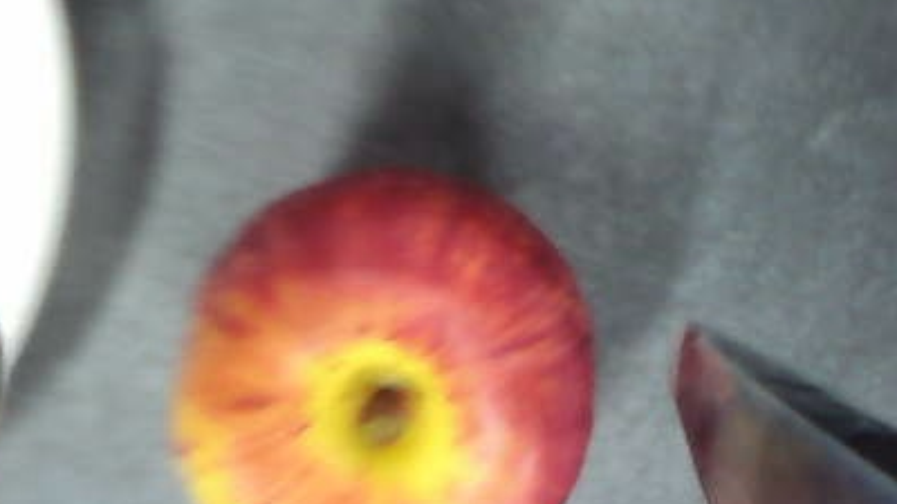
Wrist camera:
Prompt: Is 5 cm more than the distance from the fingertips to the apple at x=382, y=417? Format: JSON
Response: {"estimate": true}

